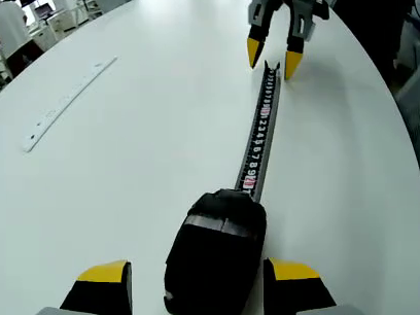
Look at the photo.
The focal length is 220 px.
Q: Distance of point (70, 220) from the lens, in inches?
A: 8.0 in.
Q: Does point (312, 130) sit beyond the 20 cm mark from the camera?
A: Yes.
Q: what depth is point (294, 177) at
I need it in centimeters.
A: 20.8 cm.
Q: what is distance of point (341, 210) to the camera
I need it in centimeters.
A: 17.7 cm.
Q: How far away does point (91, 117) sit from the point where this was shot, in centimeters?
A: 32.7 cm.
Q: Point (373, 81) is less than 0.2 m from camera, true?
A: No.
